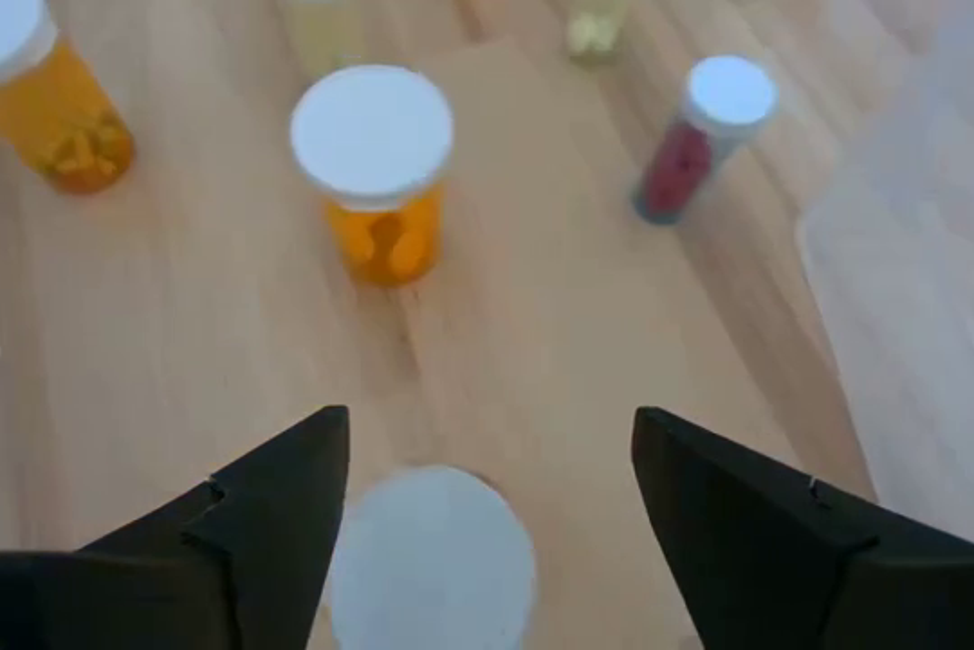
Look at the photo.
Suppose a detector swapped the horizontal pixel positions of the slim bottle located at column 729, row 92 and the white cap located at column 372, row 111, with x growing rightward. Would the x-value it gives the white cap located at column 372, row 111 be too large or too small? Answer: too large
Approaching the slim bottle located at column 729, row 92 to sweep it apart from the white cap located at column 372, row 111: come at it from the left or right, in camera terms? Answer: left
